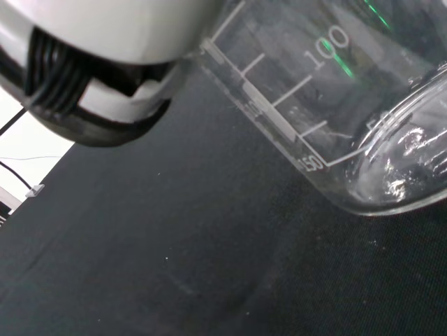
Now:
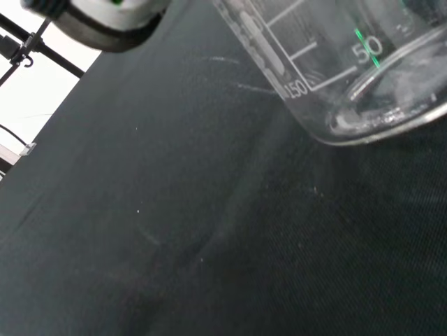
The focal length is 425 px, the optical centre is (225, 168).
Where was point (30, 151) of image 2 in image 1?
[37, 193]
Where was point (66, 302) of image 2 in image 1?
out of view
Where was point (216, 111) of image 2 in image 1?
[249, 160]
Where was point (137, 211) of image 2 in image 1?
[166, 258]
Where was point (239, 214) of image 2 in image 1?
[287, 265]
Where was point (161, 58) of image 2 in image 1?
[182, 107]
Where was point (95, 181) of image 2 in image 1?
[114, 226]
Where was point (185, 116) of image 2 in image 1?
[214, 163]
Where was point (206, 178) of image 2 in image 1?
[244, 227]
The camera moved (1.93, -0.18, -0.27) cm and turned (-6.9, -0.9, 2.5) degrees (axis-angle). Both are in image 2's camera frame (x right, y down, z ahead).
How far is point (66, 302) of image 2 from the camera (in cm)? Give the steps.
Same point in image 1: out of view, so can't triangulate
Estimated depth ≈ 20.2 cm
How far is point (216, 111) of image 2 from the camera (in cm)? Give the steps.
Same point in image 1: (249, 160)
Lens distortion: small
Corrected for the turn = (249, 160) rotated by (6.9, 0.9, -2.5) degrees = (254, 107)
Parallax in x = 254 - 216 = 38 px
Pixels from centre = 254 - 225 = 29 px
Depth = (focal length * move right - pixels from centre * move ahead) / parallax = (425 * 1.93 - 29 * (-0.27)) / 38 = (820.25 - (-7.83)) / 38 = 828.08 / 38 = 21.8 cm
